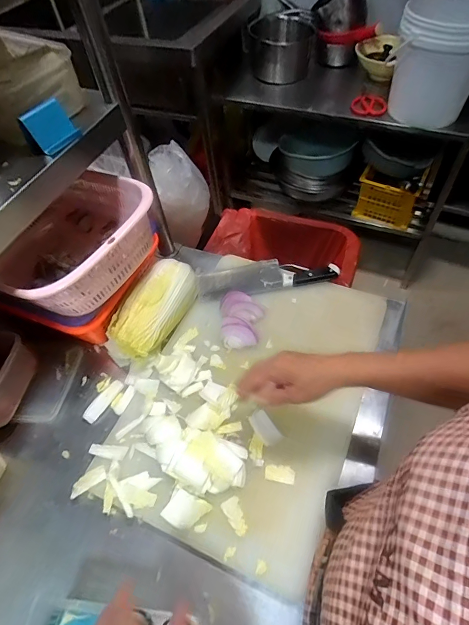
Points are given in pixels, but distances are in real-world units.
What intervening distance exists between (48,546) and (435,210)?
6.984 ft

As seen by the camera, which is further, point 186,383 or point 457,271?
point 457,271

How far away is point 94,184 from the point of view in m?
0.764

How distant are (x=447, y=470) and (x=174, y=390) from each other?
0.460 m

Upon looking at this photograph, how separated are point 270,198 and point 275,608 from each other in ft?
5.855

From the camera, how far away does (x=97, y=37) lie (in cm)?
55.3

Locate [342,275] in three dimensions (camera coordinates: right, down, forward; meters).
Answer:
(0.365, -0.126, 1.264)

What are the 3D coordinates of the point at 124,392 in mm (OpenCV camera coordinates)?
(-188, 138, 660)

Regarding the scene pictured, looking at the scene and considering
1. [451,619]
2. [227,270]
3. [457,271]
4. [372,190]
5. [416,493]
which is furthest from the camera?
[457,271]

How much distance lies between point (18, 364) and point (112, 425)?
0.194 metres

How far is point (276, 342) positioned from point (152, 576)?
39.4 cm

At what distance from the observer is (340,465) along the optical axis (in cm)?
55.4

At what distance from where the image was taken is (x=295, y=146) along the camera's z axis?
2.070 m

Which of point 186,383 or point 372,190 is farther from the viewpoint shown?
point 372,190

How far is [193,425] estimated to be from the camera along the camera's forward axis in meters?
0.591

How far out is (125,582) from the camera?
51.2 centimetres

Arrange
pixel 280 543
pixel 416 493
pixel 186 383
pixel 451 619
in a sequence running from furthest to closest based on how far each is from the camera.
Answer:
1. pixel 186 383
2. pixel 280 543
3. pixel 416 493
4. pixel 451 619

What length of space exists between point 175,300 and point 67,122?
0.313 m

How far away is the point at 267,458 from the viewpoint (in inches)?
22.16

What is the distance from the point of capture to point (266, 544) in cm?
50.3

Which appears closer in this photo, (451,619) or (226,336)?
(451,619)

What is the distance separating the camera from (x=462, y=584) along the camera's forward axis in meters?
0.202

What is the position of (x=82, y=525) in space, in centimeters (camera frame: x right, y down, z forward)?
(-21.5, 30.3, 54.9)
